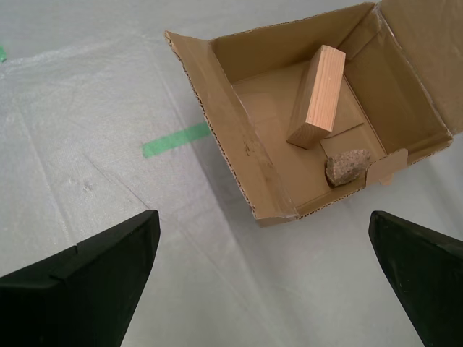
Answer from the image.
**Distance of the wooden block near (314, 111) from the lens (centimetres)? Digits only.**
35

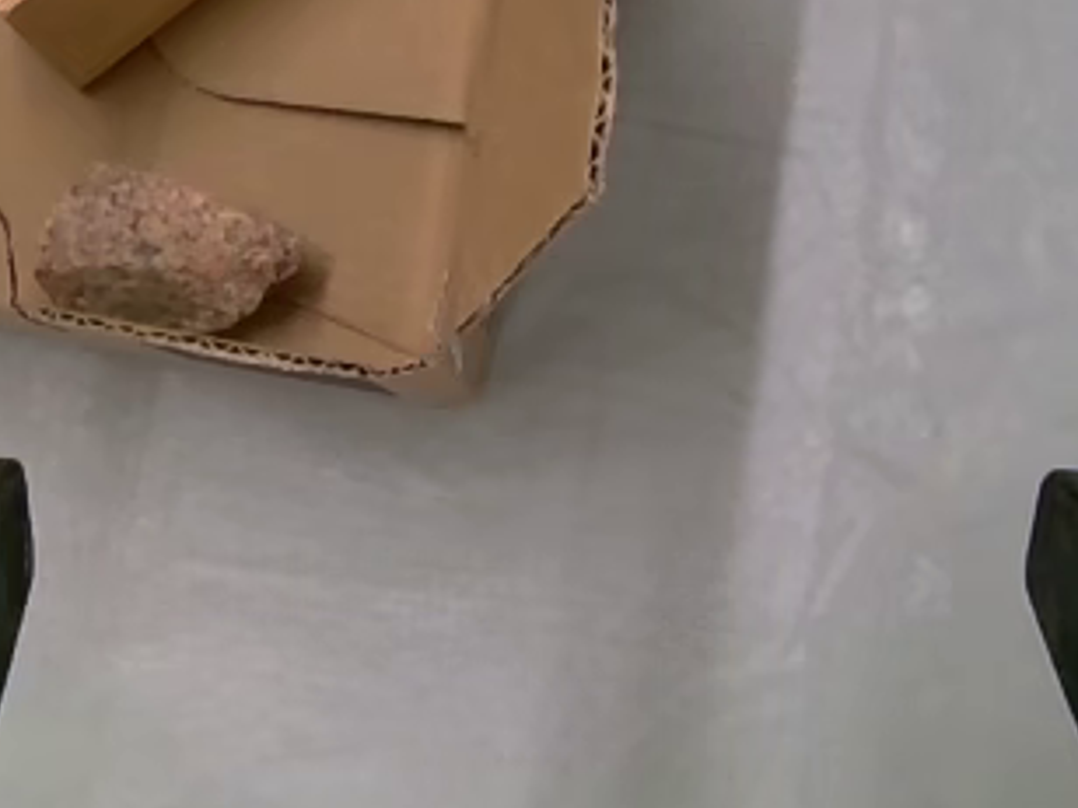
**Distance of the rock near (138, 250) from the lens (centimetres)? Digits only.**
35

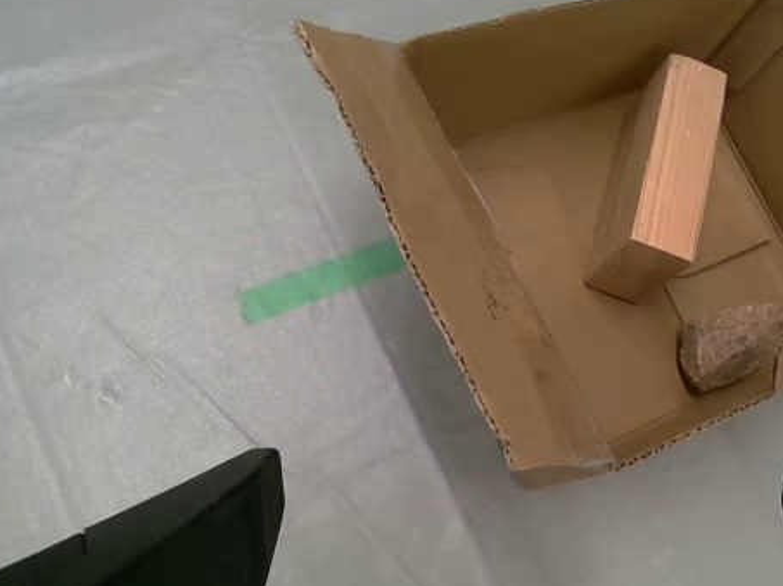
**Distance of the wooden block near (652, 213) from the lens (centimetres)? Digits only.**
35

